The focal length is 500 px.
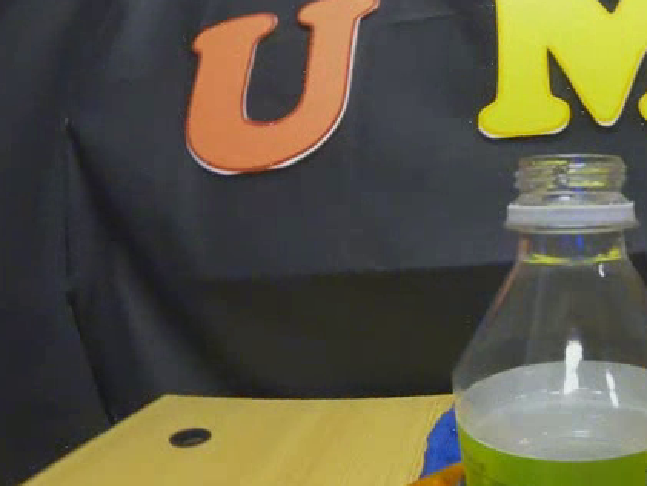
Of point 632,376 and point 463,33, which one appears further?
point 463,33

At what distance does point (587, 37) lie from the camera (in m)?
0.470

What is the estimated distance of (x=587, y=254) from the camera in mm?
91

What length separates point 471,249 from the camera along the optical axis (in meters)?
0.513

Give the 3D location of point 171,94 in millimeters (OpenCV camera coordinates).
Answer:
(-252, -236, 690)

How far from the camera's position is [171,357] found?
0.695 meters

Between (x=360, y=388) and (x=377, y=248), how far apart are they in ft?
0.637

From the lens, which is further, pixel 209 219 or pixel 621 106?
pixel 209 219

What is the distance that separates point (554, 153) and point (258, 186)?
358mm

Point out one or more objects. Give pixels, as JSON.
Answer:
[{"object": "uncapped water bottle", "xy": [572, 425]}]

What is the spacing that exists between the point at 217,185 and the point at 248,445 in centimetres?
35.3

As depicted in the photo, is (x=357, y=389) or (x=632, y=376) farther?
(x=357, y=389)

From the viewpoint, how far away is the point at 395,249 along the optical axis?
0.547 m

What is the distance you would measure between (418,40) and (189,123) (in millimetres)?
336

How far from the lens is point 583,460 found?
0.252ft

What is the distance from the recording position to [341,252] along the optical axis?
1.877 feet

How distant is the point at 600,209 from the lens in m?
0.089

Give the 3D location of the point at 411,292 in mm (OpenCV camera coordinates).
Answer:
(97, 63, 542)
